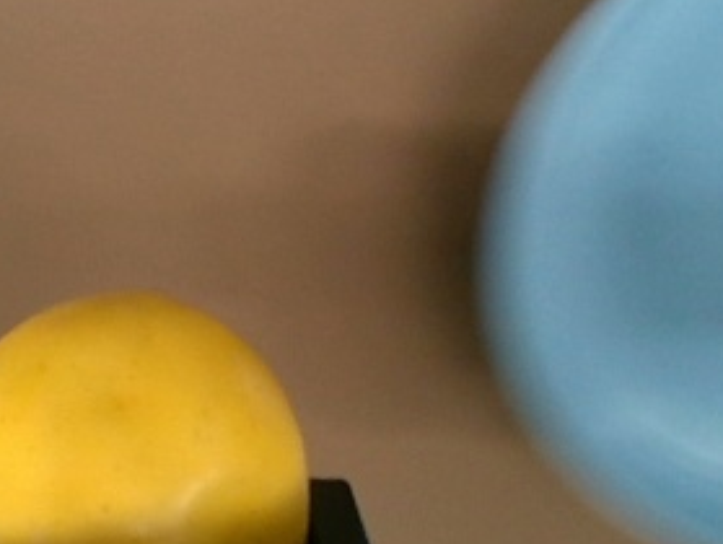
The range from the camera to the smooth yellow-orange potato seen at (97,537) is 11.7 centimetres.
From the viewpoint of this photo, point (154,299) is 14.2 centimetres away.
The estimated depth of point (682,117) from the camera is 24.8 centimetres.
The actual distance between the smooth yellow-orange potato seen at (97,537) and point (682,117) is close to 18.1 centimetres.
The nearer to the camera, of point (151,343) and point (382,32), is point (151,343).
